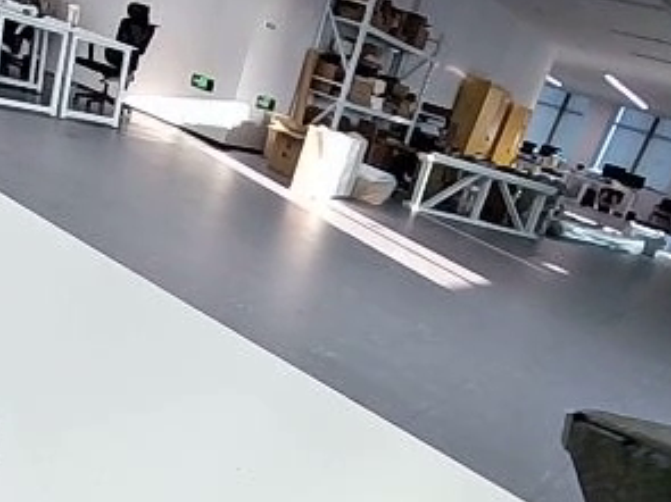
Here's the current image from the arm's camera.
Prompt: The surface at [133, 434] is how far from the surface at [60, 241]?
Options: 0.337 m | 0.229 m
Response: 0.337 m

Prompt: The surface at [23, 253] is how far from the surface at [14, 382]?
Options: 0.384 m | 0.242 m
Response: 0.242 m

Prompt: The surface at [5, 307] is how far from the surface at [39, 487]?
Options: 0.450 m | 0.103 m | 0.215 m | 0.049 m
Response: 0.215 m

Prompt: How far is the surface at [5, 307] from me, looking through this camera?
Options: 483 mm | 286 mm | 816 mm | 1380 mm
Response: 483 mm

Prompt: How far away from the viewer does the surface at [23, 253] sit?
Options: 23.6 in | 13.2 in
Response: 23.6 in

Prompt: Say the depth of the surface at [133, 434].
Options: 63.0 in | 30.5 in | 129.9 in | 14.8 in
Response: 14.8 in

